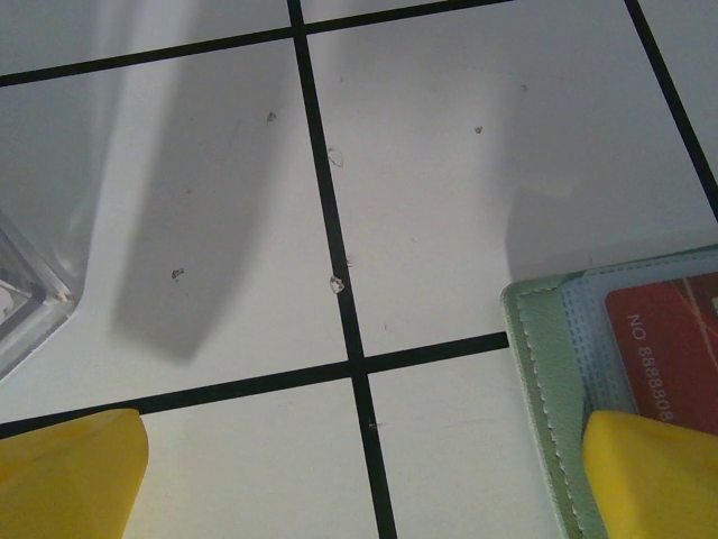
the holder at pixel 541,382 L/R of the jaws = Right.
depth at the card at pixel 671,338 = 9.5 centimeters.
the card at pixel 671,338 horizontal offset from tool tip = 6.7 centimeters to the right.
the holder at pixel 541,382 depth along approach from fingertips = 1.0 centimeters.
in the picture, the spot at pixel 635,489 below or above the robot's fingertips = Below.
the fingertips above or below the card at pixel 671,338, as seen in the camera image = Below.
